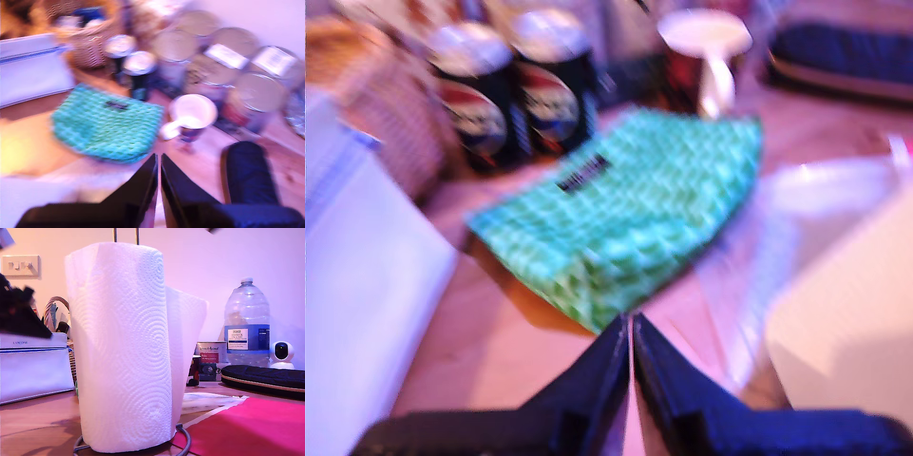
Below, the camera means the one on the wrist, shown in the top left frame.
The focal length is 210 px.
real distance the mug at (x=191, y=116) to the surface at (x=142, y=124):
10.3 cm.
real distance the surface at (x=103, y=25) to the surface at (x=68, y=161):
30.4 cm.
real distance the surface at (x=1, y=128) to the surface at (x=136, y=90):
30.6 cm.
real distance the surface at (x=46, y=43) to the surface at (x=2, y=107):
19.6 cm.
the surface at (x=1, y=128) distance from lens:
47.3 cm.
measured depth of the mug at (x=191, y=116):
42.6 cm.
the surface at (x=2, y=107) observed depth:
50.0 cm.
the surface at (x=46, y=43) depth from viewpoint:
44.0 cm.
